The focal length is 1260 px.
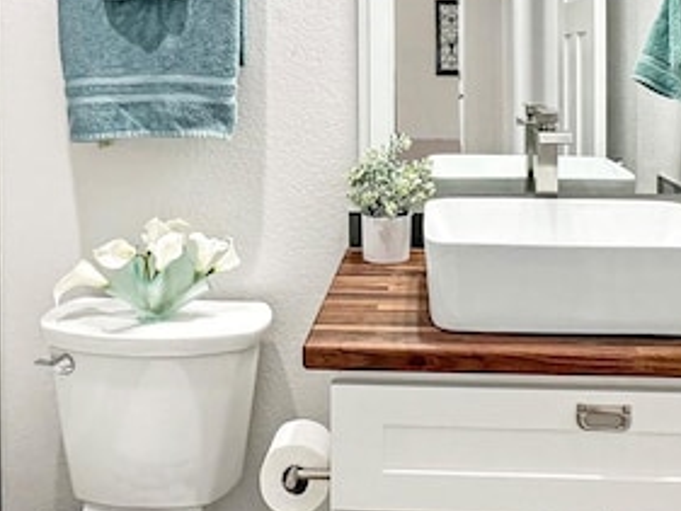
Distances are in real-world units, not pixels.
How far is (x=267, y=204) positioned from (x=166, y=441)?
1.71 ft

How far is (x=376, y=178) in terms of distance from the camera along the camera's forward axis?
2.33 m

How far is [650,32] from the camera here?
7.71 feet

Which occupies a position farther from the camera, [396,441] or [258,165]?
[258,165]

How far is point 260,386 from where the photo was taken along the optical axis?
2.50 metres

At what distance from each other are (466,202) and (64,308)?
0.76 metres

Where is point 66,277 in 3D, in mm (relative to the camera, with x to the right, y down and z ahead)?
(-507, 41, 2367)

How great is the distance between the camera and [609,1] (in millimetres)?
2378

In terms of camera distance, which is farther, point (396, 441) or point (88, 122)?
point (88, 122)

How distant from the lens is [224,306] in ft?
7.93

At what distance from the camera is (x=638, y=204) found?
2247mm

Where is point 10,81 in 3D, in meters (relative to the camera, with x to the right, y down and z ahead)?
(-0.64, -0.34, 2.48)

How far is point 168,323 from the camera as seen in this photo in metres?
2.27

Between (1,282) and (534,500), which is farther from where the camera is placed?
(1,282)

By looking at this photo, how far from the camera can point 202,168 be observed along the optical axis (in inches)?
97.6

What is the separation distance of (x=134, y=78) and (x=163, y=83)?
2.1 inches

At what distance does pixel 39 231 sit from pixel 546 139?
1.00 meters

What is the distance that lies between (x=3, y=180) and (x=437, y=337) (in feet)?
3.81

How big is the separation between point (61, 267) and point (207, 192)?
0.32 metres

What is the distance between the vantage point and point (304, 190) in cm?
247

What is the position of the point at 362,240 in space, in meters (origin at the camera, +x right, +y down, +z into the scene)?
(0.04, -0.03, 2.42)
